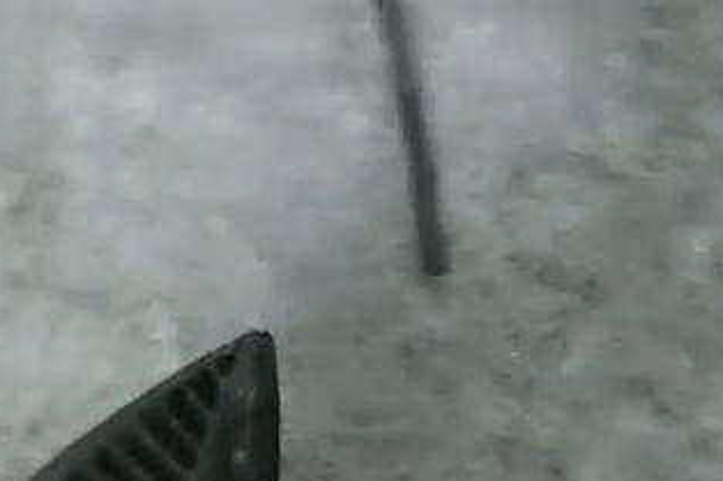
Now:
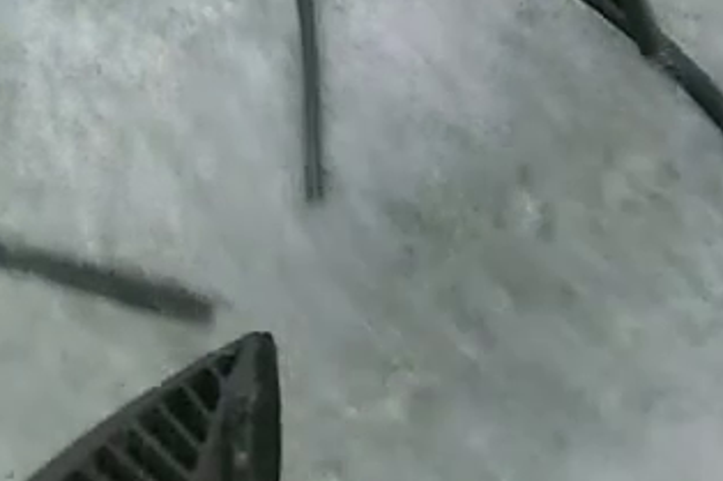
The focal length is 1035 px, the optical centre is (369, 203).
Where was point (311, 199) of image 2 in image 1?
[431, 265]
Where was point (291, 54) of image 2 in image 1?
[385, 93]
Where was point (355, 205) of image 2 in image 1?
[484, 267]
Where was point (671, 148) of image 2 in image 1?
out of view
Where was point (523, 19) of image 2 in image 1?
[655, 18]
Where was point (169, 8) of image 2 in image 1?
[235, 56]
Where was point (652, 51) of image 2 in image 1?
out of view
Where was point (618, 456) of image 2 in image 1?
out of view
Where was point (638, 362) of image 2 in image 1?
out of view
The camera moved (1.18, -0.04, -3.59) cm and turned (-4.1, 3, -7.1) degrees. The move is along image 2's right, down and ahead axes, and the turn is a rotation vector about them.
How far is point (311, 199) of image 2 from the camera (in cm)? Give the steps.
Match in image 1: (431, 265)
Lens distortion: small
With the camera's turn undone = (431, 265) rotated by (4.1, -3, 7.1) degrees = (373, 195)
Shift in x = 373 − 311 = 62 px
Pixels from centre = 373 − 369 = 4 px
Depth = (focal length × move right − pixels from centre × move ahead) ÷ shift = (1035 × 1.18 − 4 × (-3.59)) ÷ 62 = (1221.3 − (-14.36)) ÷ 62 = 1235.66 ÷ 62 = 19.9 cm
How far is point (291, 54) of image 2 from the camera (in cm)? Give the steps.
Match in image 1: (385, 93)
Lens distortion: small
With the camera's turn undone = (385, 93) rotated by (4.1, -3, 7.1) degrees = (349, 17)
Shift in x = 349 − 291 = 58 px
Pixels from centre = 349 − 369 = -20 px
Depth = (focal length × move right − pixels from centre × move ahead) ÷ shift = (1035 × 1.18 − (-20) × (-3.59)) ÷ 58 = (1221.3 − 71.8) ÷ 58 = 1149.5 ÷ 58 = 19.8 cm
